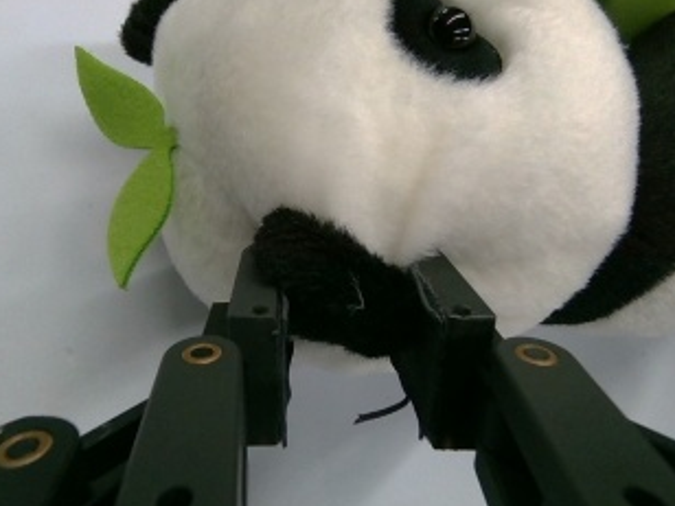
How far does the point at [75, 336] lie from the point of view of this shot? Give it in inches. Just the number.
5.0
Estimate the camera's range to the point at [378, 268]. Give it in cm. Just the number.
8.9
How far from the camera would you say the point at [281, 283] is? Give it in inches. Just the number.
3.3
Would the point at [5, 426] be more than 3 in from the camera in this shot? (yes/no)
no
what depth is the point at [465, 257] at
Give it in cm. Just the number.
9.6
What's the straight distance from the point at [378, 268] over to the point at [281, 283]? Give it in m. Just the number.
0.018
